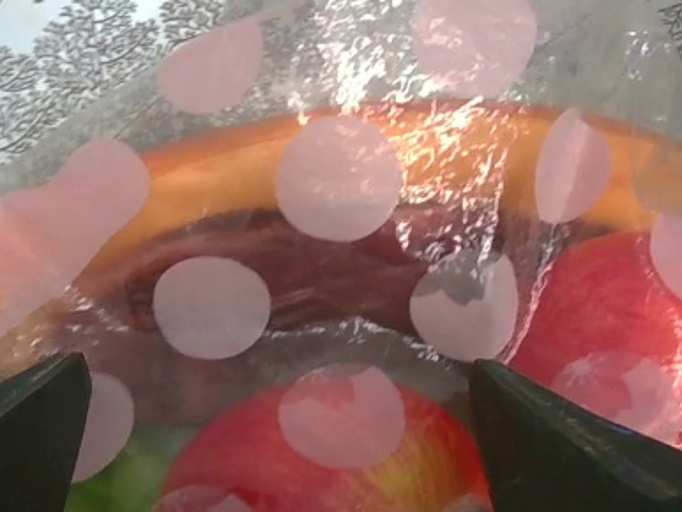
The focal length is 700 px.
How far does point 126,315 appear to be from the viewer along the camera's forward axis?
0.139 m

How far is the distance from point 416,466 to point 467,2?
3.83 inches

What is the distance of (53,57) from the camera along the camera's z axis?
0.607ft

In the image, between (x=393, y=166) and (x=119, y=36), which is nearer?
(x=393, y=166)

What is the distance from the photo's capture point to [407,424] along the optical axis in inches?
5.60

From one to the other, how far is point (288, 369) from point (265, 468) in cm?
2.1

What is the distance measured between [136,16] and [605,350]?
14.6cm

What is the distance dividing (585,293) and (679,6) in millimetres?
138

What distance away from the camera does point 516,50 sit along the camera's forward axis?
0.150m

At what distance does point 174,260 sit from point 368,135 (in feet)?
0.152

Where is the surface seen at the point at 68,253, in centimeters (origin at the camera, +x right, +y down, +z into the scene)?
(-5.6, -0.1, 13.8)

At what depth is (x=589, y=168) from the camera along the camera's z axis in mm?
150

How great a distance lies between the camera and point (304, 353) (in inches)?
5.68

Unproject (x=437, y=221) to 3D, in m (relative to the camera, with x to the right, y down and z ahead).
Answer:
(0.019, -0.007, 0.142)

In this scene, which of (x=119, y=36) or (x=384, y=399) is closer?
(x=384, y=399)

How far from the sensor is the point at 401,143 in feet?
0.461

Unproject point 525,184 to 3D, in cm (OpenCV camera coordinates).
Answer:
(3.8, -1.5, 14.7)

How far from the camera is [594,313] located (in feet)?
0.477

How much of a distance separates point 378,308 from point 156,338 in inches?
1.83

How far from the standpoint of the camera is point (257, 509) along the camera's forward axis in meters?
0.133
